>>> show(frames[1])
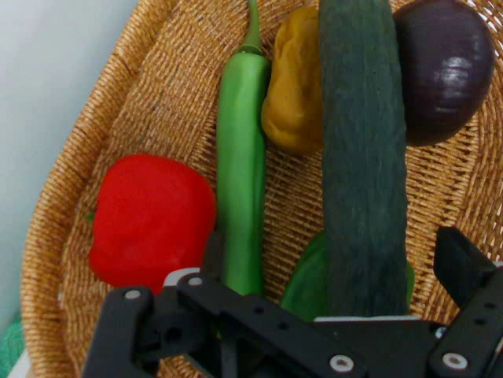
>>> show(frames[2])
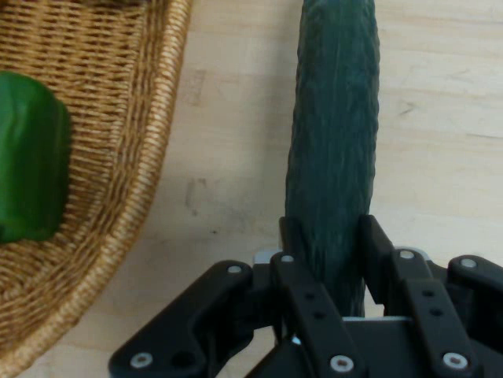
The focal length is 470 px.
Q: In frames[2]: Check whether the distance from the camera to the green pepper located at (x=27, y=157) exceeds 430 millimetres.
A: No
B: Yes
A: A
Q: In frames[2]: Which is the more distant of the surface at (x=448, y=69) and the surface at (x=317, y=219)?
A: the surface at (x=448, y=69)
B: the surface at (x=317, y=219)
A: A
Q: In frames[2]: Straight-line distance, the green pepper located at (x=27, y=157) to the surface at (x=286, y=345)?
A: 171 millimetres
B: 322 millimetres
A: A
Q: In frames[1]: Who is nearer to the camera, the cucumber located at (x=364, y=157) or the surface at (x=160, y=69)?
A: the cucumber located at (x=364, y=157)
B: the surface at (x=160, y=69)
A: A
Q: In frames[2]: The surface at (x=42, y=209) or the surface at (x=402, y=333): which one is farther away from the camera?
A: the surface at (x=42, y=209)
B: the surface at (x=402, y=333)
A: A
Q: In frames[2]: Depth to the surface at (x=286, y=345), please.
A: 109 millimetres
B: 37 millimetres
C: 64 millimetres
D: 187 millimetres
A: A
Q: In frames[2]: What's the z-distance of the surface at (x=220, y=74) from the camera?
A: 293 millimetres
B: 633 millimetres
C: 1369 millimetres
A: A
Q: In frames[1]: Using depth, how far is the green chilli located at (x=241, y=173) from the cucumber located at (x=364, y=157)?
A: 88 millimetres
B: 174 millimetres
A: A
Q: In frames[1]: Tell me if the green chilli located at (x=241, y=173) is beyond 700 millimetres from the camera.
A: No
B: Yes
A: A
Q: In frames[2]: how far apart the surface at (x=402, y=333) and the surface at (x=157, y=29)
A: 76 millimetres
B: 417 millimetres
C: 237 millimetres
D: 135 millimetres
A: C
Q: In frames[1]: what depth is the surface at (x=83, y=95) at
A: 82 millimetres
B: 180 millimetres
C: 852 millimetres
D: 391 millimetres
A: D
